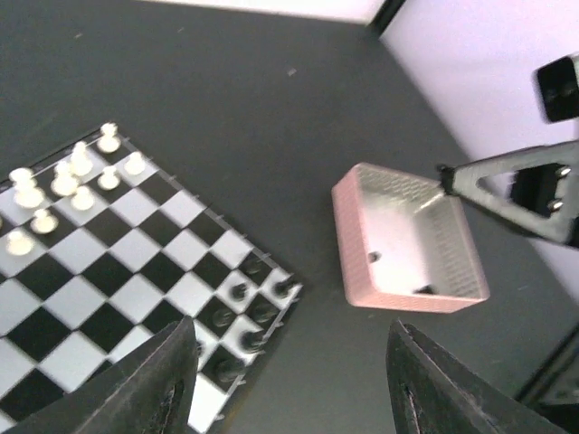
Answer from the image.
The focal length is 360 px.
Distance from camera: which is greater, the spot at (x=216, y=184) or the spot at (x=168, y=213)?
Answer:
The spot at (x=216, y=184).
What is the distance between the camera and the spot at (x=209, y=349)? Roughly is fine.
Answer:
Approximately 30 cm.
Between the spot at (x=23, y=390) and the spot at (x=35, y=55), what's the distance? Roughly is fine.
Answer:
Approximately 35 cm.
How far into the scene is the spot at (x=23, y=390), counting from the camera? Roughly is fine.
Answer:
Approximately 24 cm.
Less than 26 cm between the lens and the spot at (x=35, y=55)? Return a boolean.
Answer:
False
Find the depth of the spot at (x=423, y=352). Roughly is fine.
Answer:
Approximately 7 cm.
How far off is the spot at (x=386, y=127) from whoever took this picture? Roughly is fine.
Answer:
Approximately 61 cm.
